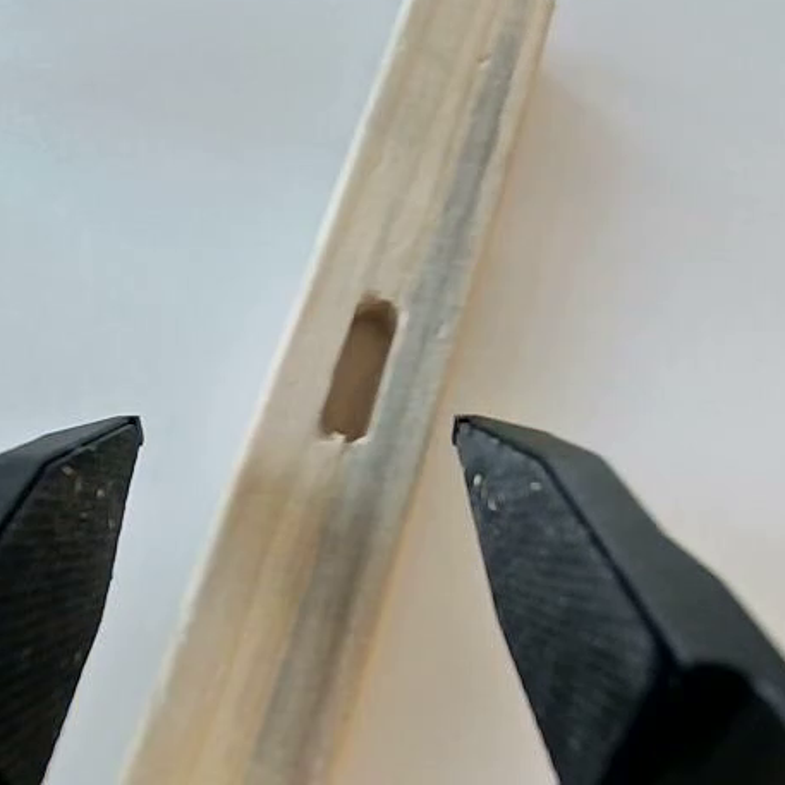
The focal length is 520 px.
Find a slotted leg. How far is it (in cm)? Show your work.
Location: (359, 476)
Opposite edges: (278, 362), (435, 418)
Apparent span = √((435 - 278)² + (418 - 362)²) = 167 px
Physical span ≈ 3.4 cm
Distance from the camera = focal length × physical span / apparent span = 520 × 3.4 / 167 = 10.6 cm
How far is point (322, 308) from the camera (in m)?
0.11
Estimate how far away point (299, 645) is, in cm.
9.6
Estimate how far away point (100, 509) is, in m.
0.09
